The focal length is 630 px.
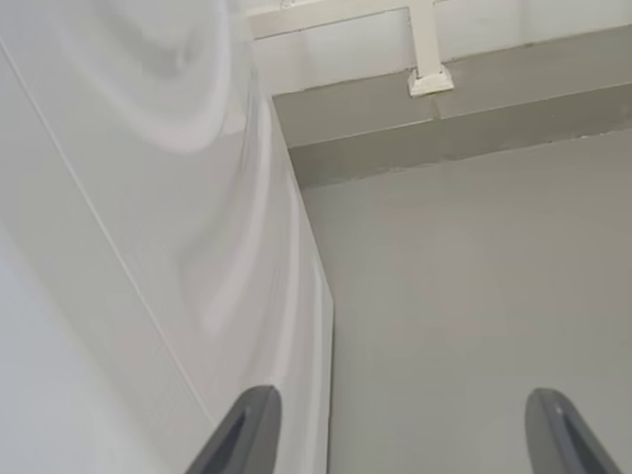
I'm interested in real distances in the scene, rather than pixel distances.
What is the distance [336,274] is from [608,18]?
29.70 inches

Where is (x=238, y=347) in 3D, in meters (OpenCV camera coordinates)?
(-0.048, 0.067, 0.380)

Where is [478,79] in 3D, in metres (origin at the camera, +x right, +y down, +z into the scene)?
(0.281, -0.269, 1.120)

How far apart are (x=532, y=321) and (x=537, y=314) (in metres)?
0.013

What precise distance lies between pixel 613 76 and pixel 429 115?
293 mm

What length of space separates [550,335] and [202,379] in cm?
45.2

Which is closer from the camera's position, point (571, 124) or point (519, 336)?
point (519, 336)

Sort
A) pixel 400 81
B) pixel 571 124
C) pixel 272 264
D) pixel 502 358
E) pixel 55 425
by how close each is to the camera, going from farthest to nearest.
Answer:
pixel 400 81 > pixel 571 124 > pixel 502 358 > pixel 272 264 > pixel 55 425

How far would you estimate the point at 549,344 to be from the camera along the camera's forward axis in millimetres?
633

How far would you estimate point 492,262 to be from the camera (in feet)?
2.557

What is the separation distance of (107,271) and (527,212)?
0.712m

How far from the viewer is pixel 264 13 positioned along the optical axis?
1.101 metres

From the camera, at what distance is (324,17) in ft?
3.590

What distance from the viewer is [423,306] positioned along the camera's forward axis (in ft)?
2.437

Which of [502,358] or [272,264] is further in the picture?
[502,358]

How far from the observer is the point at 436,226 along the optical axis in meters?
0.887

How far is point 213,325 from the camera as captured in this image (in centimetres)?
35.0

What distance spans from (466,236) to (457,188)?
137mm

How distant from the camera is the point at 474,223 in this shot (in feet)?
2.848

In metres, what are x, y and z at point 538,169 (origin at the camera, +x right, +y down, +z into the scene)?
(0.338, -0.103, 0.952)

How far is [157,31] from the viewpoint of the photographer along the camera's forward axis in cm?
37.4

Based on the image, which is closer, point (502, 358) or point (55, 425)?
point (55, 425)

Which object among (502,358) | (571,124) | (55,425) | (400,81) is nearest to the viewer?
(55,425)
